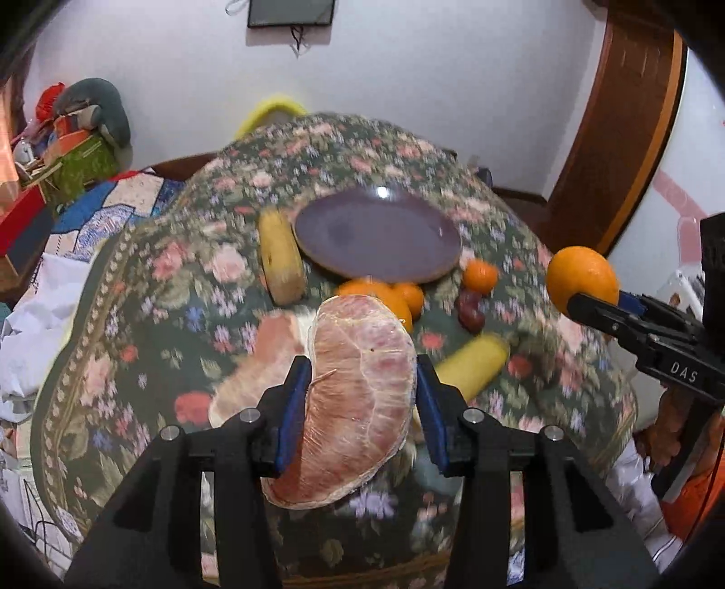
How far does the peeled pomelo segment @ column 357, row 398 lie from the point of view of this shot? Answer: 10.2 cm.
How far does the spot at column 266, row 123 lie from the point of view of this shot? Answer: 119.6 cm.
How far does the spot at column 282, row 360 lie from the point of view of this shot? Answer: 17.8 cm.
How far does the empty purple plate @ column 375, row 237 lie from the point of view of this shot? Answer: 32.3 cm.
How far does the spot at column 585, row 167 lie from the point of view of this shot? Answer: 145.8 cm.
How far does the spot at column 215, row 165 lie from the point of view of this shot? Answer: 52.9 cm.
